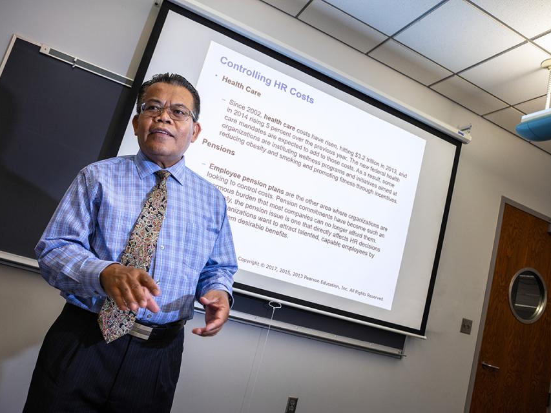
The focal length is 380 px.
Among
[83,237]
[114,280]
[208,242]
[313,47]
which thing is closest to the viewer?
[114,280]

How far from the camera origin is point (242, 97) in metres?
2.07

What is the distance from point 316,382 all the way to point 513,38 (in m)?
2.25

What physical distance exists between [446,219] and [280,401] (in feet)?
5.18

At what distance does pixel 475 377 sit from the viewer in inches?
108

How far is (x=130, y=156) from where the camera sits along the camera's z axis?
4.03 feet

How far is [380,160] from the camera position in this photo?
239cm

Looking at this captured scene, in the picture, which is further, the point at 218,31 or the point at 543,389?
the point at 543,389

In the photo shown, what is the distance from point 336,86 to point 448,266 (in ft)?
4.85

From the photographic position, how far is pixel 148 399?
3.42 feet

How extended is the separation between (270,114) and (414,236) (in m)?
1.22

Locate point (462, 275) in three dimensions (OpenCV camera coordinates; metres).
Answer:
(1.34, 0.50, 2.73)

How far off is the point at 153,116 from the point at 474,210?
249cm

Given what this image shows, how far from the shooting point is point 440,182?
102 inches

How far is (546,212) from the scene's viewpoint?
10.3ft

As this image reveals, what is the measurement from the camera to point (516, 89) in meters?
2.53

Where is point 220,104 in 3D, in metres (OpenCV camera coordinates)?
(-0.29, -0.54, 2.02)

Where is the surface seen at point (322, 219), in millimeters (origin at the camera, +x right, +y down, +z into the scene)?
(269, 73, 2203)

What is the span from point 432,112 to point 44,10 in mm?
2427

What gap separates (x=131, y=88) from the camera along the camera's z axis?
189 cm

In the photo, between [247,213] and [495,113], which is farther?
[495,113]

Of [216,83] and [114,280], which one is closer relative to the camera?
[114,280]

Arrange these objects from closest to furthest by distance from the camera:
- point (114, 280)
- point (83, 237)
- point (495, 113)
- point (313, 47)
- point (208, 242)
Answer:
point (114, 280)
point (83, 237)
point (208, 242)
point (313, 47)
point (495, 113)
